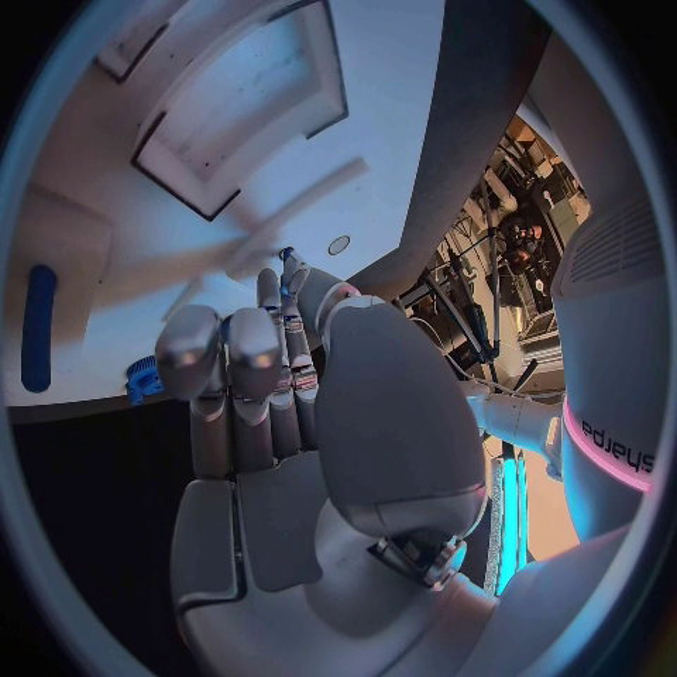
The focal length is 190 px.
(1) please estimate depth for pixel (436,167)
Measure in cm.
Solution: 13.0 centimetres
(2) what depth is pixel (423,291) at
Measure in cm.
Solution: 129.4 centimetres
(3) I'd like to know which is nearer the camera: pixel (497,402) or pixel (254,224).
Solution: Pixel (254,224)
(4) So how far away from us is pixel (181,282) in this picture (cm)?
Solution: 10.1 centimetres
